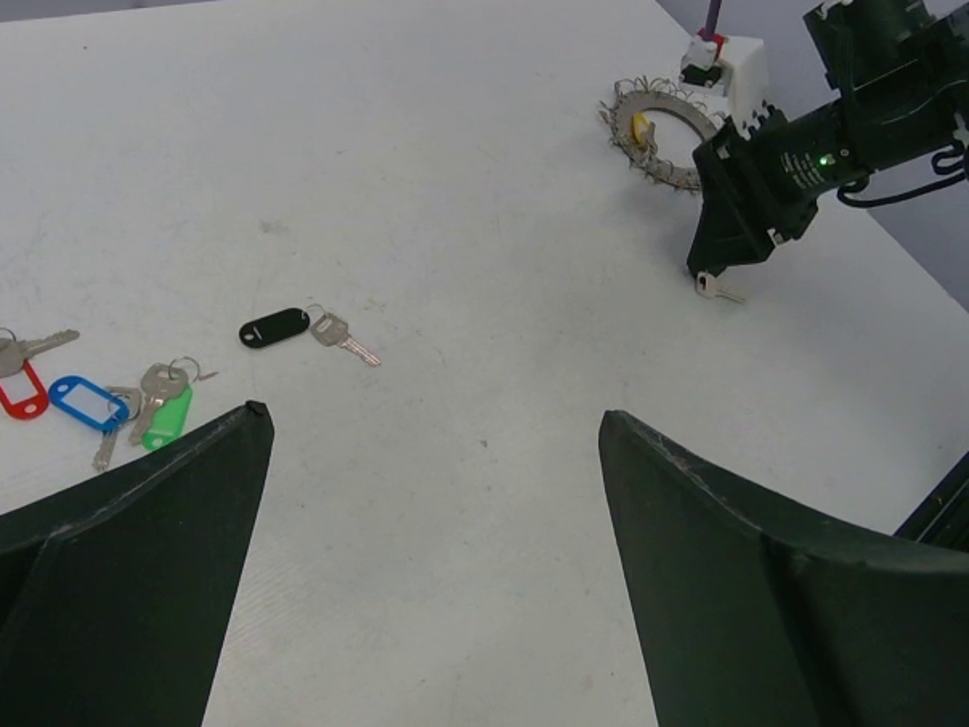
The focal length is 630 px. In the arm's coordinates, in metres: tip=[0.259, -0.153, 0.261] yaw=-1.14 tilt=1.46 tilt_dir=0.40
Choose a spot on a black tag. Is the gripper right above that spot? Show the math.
Black tag: pixel (286, 324)
Where the gripper would land: (318, 610)
Gap right in the picture ≈ -0.045 m
Gap up in the picture ≈ 0.177 m
Picture right, in the arm's axes = (cos(yaw), sin(yaw)) = (cos(-1.14), sin(-1.14)) = (0.418, -0.909)
Picture up, in the arm's axes = (-sin(yaw), cos(yaw)) = (0.909, 0.418)
Move = gap right × picture right + gap up × picture up = -0.045 × (0.418, -0.909) + 0.177 × (0.909, 0.418) = (0.142, 0.115) m
Target = tip + move = (0.259, -0.153) + (0.142, 0.115) = (0.401, -0.038) m
Distance to move = √(0.142² + 0.115²) = 0.183 m
Lined up (within 0.02 m)? 0.183 ≥ 0.02, so no
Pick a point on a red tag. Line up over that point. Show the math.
Red tag: pixel (26, 405)
Where the gripper would land: (318, 610)
Gap right in the picture ≈ -0.180 m
Gap up in the picture ≈ 0.096 m
Picture right, in the arm's axes = (cos(yaw), sin(yaw)) = (cos(-1.14), sin(-1.14)) = (0.418, -0.909)
Picture up, in the arm's axes = (-sin(yaw), cos(yaw)) = (0.909, 0.418)
Move = gap right × picture right + gap up × picture up = -0.180 × (0.418, -0.909) + 0.096 × (0.909, 0.418) = (0.012, 0.204) m
Target = tip + move = (0.259, -0.153) + (0.012, 0.204) = (0.271, 0.051) m
Distance to move = √(0.012² + 0.204²) = 0.204 m
Already lined up (within 0.02 m)? 0.204 ≥ 0.02, so no
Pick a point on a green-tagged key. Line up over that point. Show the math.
Green-tagged key: pixel (169, 421)
Where the gripper would land: (318, 610)
Gap right in the picture ≈ -0.103 m
Gap up in the picture ≈ 0.098 m
Picture right, in the arm's axes = (cos(yaw), sin(yaw)) = (cos(-1.14), sin(-1.14)) = (0.418, -0.909)
Picture up, in the arm's axes = (-sin(yaw), cos(yaw)) = (0.909, 0.418)
Move = gap right × picture right + gap up × picture up = -0.103 × (0.418, -0.909) + 0.098 × (0.909, 0.418) = (0.046, 0.135) m
Target = tip + move = (0.259, -0.153) + (0.046, 0.135) = (0.305, -0.018) m
Distance to move = √(0.046² + 0.135²) = 0.143 m
Already lined up (within 0.02 m)? 0.143 ≥ 0.02, so no
